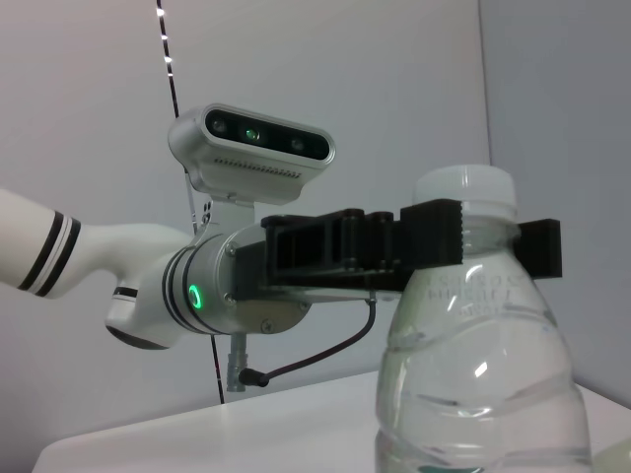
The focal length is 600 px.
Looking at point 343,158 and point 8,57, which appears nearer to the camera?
point 8,57

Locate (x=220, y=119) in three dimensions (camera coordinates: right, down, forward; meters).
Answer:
(-0.043, -0.050, 0.255)

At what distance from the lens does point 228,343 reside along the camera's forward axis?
30.20 inches

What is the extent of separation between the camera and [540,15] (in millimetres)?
658

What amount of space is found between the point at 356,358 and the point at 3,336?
42.9 centimetres

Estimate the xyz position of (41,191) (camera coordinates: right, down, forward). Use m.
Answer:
(-0.317, -0.053, 0.683)

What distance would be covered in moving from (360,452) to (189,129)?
0.429m

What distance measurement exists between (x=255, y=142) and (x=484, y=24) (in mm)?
608

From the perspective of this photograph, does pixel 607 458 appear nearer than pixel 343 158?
Yes

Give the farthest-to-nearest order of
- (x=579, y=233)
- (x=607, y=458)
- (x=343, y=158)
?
1. (x=343, y=158)
2. (x=579, y=233)
3. (x=607, y=458)

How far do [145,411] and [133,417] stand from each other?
1.5 cm

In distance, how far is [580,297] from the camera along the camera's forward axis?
672 millimetres

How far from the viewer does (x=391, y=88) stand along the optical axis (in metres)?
0.768

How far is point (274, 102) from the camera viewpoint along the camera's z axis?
735 millimetres

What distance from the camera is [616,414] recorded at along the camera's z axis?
60.4 cm

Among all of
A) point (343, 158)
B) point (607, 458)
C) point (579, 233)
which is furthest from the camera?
point (343, 158)

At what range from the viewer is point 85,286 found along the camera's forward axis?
2.314ft

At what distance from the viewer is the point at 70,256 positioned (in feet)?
1.061

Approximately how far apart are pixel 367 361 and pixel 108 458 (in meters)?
0.340

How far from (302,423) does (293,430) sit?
1.8 centimetres

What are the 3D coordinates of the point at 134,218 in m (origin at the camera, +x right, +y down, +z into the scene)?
(-0.223, -0.024, 0.713)

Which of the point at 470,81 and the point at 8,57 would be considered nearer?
the point at 8,57

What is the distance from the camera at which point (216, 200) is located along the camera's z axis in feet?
0.955
